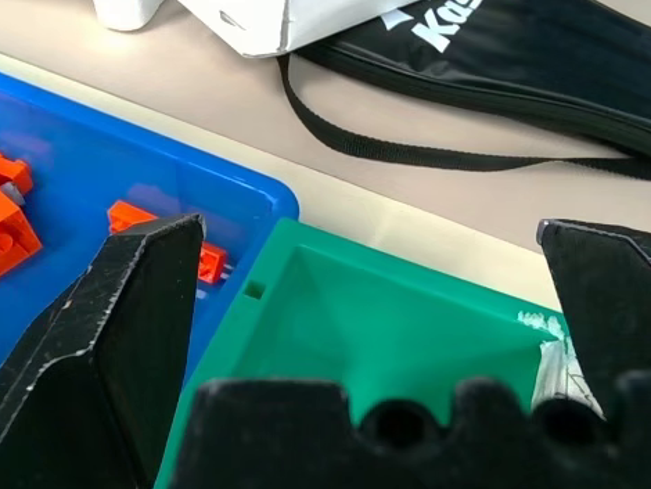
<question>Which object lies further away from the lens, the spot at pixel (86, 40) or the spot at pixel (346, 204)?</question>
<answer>The spot at pixel (86, 40), I'd say.</answer>
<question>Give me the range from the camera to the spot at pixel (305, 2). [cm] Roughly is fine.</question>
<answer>I'd estimate 28 cm.</answer>
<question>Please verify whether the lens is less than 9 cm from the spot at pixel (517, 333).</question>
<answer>no</answer>
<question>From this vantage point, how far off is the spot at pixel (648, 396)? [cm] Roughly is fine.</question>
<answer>Its depth is about 5 cm.</answer>
